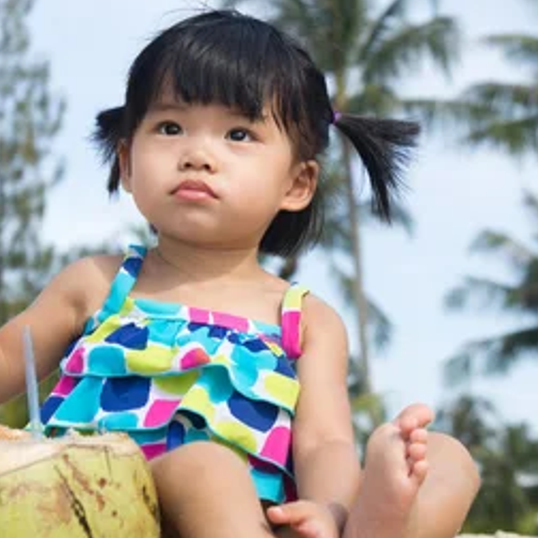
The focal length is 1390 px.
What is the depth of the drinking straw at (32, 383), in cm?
254.1
